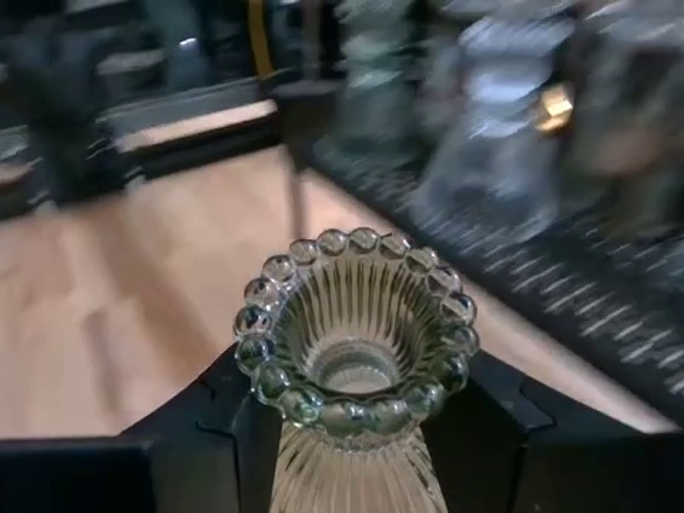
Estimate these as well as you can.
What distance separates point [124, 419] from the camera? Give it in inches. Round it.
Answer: 12 inches
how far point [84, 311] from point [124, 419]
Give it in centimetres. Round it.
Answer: 14 centimetres
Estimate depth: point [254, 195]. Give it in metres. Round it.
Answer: 0.57 metres
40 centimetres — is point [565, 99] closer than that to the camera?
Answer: yes
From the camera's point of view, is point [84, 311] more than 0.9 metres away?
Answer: no
